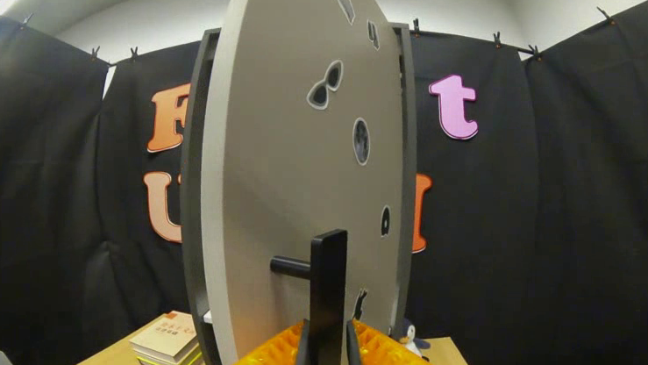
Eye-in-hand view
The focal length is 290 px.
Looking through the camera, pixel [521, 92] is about 0.791 m away.
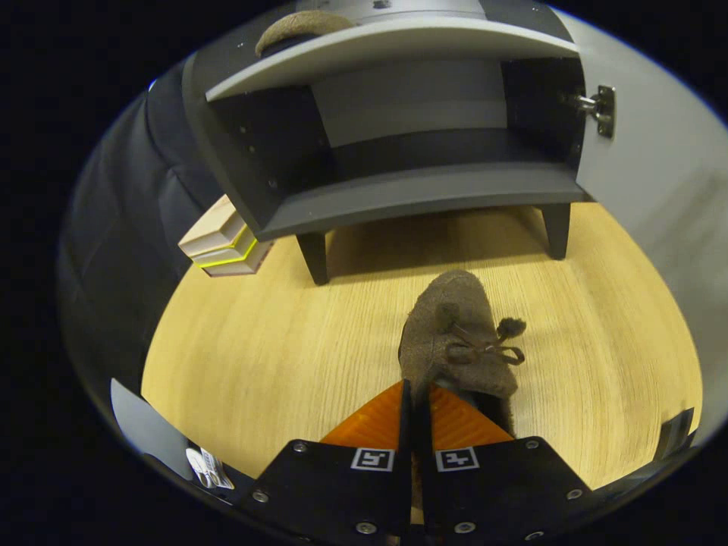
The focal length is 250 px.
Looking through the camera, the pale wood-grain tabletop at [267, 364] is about 0.270 m away.
